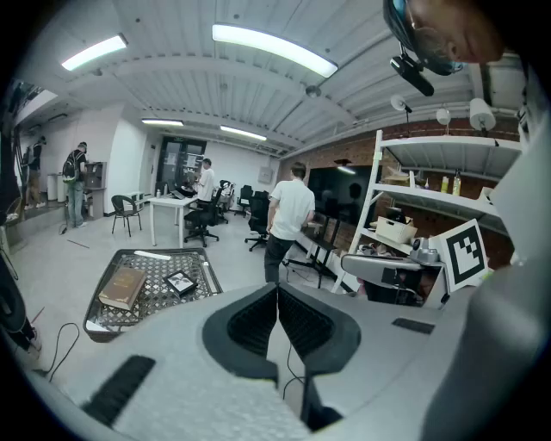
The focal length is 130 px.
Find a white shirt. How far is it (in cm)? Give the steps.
Pixel: (297, 201)
Edges: (292, 180), (292, 239)
Size in the image = 239 - 180 = 59 px
True size: about 62.1 cm
Depth = focal length * true size / size in the image = 130 * 62.1 / 59 = 136.8 cm
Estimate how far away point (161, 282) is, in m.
0.49
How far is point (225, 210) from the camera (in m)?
3.56
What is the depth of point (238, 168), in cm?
483.0
